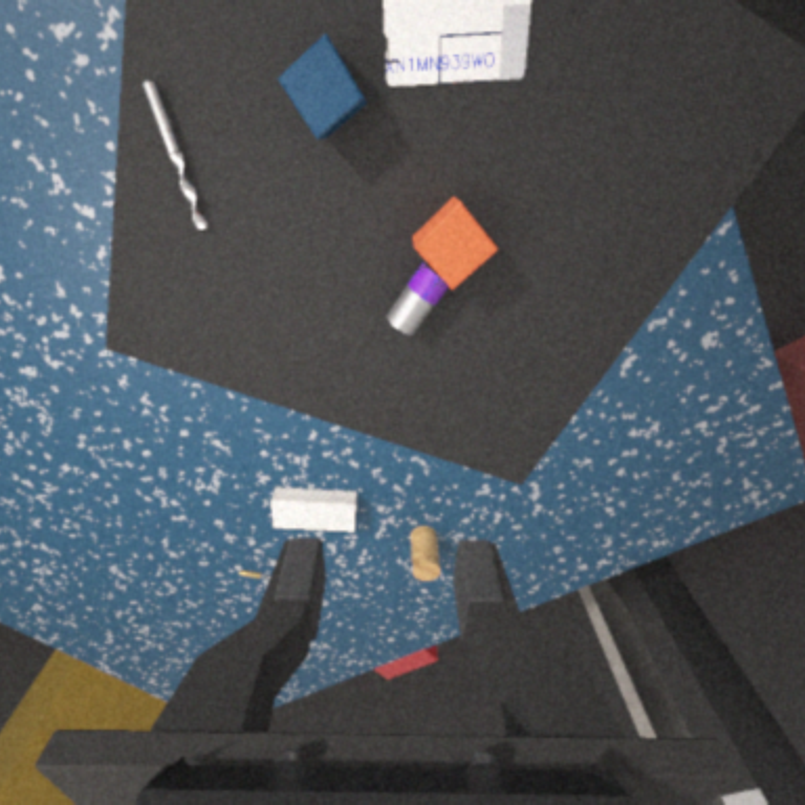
Project the fingertip-to-cube at 323,89 vector onto the approach axis: how long is it?
[A] 216 mm [B] 408 mm [C] 770 mm
-> [A]
how far left-right is the cylinder at 424,554 relative to the hand
[A] 33 mm to the left [B] 33 mm to the right
-> [B]
To line the tool tip up with the drill bit at 172,147, do you move up or down in the image?
[A] up [B] down
-> [A]
depth of the block at 313,508
[A] 185 mm [B] 434 mm [C] 284 mm [D] 121 mm
-> [B]
Determine whether the cube at 453,244 is within 170 mm of the end-effector fingertips.
[A] Yes [B] No
-> [B]
If we only count the gripper's forward direction, how far is the drill bit at 172,147 from the fingertips?
[A] 242 mm [B] 461 mm
-> [A]
Is the cylinder at 424,554 still farther away than 500 mm along the line the tool tip is pointing?
[A] No [B] Yes
-> [A]
